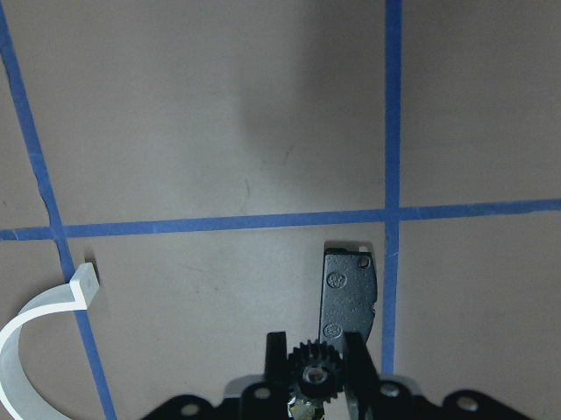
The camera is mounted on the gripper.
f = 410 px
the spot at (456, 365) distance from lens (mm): 337
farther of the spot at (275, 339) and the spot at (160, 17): spot at (160, 17)
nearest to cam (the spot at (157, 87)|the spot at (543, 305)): spot at (157, 87)
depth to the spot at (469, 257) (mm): 301
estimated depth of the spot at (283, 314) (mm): 319
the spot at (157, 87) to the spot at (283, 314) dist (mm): 189
